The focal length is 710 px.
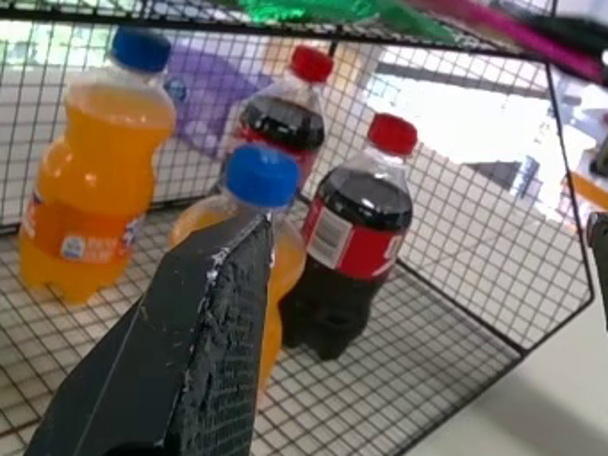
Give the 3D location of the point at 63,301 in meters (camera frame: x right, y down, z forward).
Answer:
(-0.129, 0.039, 0.395)

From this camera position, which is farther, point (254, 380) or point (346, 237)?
point (346, 237)

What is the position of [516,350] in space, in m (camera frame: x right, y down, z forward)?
(0.153, 0.089, 0.505)

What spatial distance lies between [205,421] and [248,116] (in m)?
0.341

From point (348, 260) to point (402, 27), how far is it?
0.158 meters

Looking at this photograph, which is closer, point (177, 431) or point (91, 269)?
point (177, 431)

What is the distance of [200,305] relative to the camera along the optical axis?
7.3 cm

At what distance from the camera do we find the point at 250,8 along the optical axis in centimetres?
20.6

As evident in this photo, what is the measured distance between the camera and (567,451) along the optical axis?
0.426 m

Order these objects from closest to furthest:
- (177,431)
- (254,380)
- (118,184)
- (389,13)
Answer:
(177,431) → (254,380) → (389,13) → (118,184)

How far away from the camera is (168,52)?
1.160ft

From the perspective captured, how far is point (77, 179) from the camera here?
356 mm

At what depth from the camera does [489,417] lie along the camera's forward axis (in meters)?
0.432

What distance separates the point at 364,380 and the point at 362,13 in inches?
9.89

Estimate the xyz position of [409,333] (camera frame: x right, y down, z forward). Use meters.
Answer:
(0.072, 0.072, 0.484)

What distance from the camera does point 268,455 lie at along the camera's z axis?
355mm

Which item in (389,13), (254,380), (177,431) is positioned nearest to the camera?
(177,431)

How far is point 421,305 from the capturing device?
0.519 metres

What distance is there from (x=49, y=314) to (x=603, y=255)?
1.114 feet

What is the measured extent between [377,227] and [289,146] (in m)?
0.068

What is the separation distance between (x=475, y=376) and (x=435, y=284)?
0.097 metres

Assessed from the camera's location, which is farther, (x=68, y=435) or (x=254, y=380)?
(x=254, y=380)

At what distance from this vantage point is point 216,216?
0.286 m
